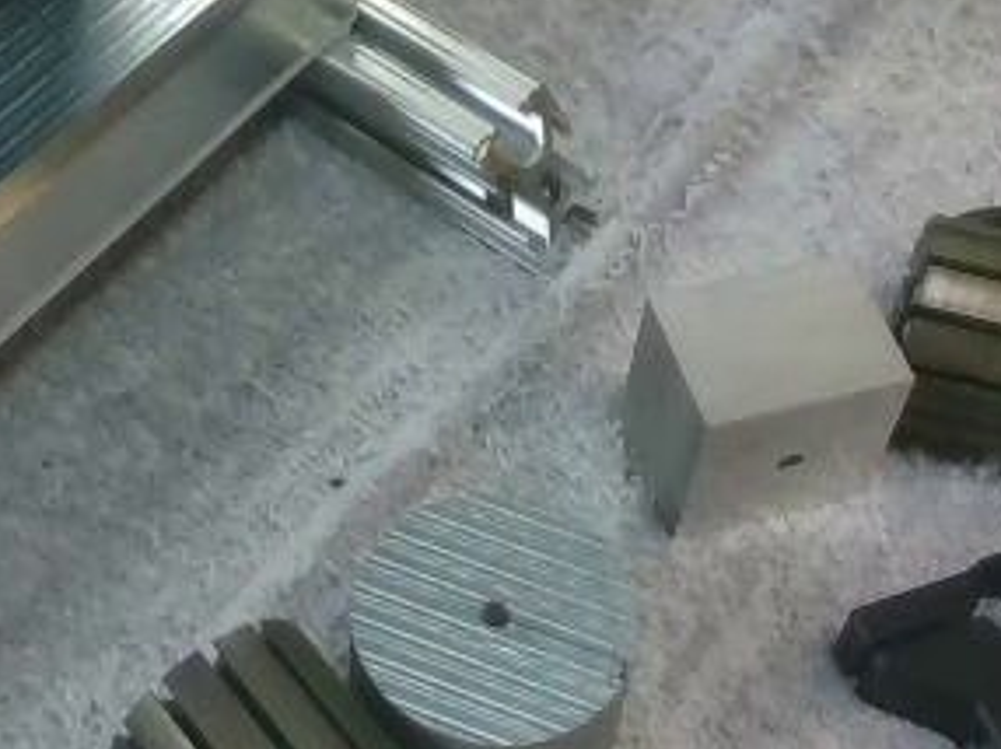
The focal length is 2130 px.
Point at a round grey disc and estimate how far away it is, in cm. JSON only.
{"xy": [491, 624], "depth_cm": 34.8}
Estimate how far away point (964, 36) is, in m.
0.457
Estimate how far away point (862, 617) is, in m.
0.366
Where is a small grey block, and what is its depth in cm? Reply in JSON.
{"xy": [771, 379], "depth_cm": 36.5}
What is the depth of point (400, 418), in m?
0.402
